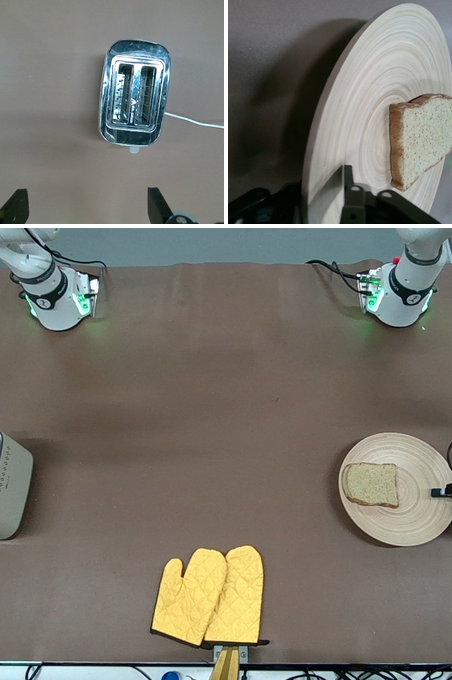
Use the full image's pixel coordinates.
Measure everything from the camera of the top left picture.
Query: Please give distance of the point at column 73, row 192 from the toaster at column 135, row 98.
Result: 16.5 inches.
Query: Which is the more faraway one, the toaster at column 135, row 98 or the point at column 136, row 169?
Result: The point at column 136, row 169.
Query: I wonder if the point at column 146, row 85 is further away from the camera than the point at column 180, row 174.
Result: No.
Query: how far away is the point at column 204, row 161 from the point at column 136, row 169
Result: 9.1 inches.
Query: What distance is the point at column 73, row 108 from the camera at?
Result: 25.8 inches.
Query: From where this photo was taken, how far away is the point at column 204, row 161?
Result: 27.3 inches.
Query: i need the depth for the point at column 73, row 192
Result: 27.1 inches.
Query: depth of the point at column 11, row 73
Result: 24.9 inches.
